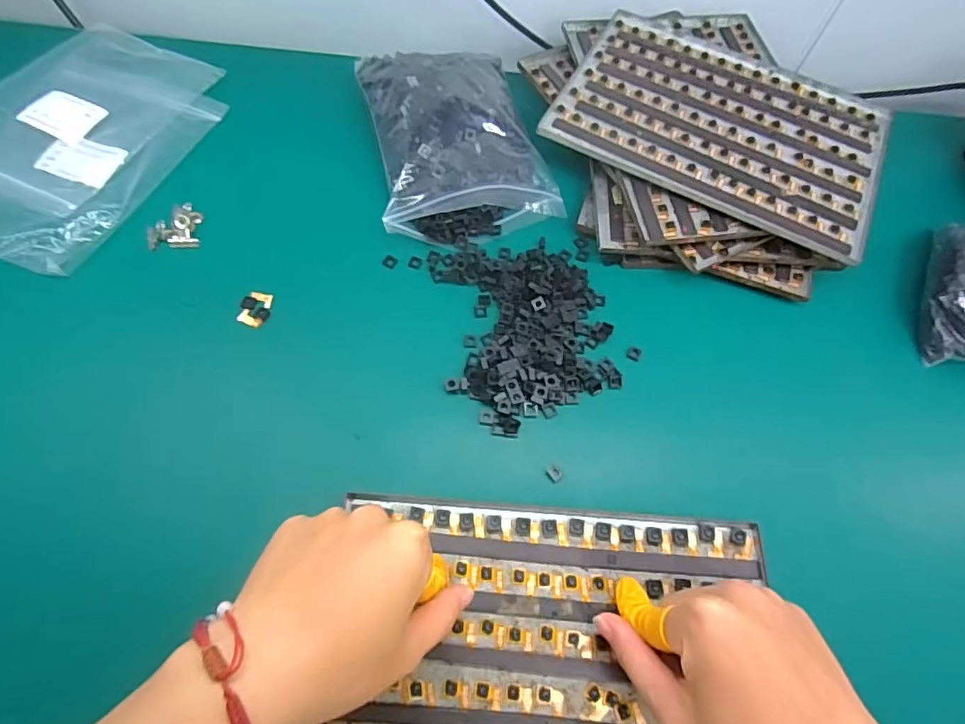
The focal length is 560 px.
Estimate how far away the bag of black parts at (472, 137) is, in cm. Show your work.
Opposite edges: (443, 53), (479, 239)
Physical size ≈ 15.2 cm
Size in the image = sqrt((479 - 443)^2 + (239 - 53)^2) = 189 px
Depth = focal length * physical size / size in the image = 560 * 15.2 / 189 = 45.0 cm
